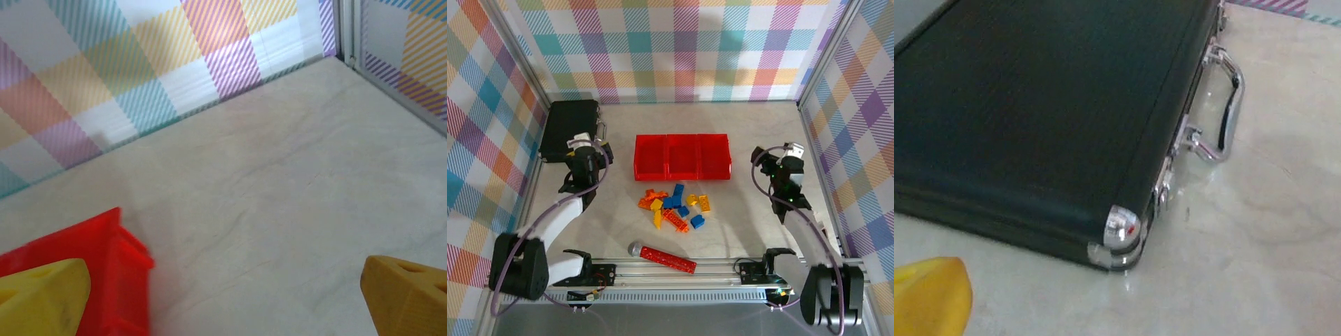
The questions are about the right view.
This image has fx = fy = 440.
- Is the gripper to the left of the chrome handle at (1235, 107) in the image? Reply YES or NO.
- YES
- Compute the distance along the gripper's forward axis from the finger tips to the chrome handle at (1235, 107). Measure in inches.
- Approx. 10.1 inches
